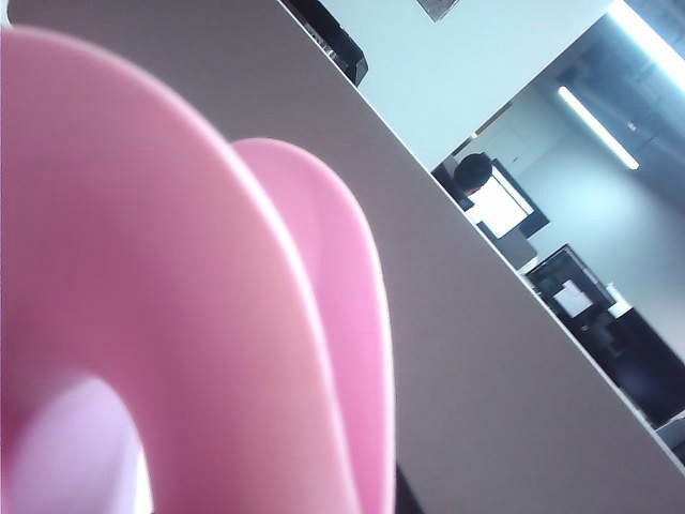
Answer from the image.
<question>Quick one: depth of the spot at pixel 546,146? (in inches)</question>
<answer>Looks like 137.4 in.</answer>
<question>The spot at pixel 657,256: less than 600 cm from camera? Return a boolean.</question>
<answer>true</answer>
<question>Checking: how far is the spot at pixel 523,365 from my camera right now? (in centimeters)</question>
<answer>The camera is 51.0 cm from the spot at pixel 523,365.</answer>
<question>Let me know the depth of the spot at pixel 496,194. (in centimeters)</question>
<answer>It's 270.5 cm away.</answer>
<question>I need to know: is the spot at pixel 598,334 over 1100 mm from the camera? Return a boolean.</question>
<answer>true</answer>
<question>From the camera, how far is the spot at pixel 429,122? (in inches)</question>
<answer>Looks like 69.2 in.</answer>
